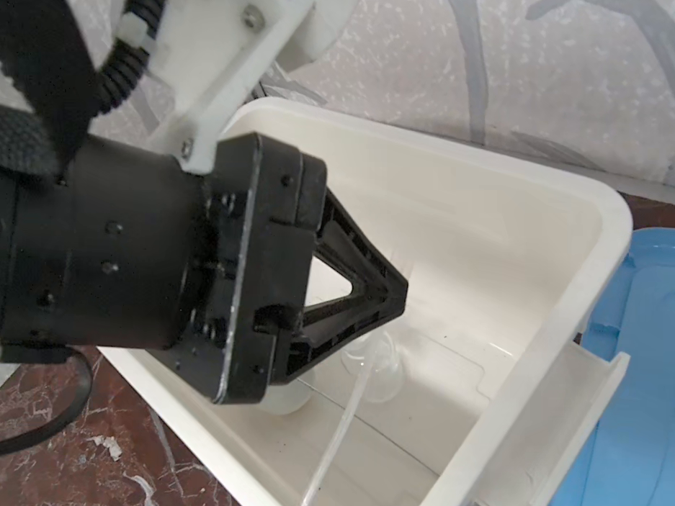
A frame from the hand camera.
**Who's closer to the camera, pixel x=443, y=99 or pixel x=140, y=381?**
Pixel x=140, y=381 sits closer.

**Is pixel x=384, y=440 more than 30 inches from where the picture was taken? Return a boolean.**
false

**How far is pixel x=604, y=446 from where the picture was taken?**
The depth is 13 inches.

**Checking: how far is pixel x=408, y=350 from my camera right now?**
About 17 inches from the camera.

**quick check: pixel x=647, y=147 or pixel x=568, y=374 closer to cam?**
Pixel x=568, y=374 is nearer the lens.

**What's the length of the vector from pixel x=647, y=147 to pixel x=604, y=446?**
roughly 11 inches

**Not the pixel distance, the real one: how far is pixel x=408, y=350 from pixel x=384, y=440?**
It's about 3 inches.

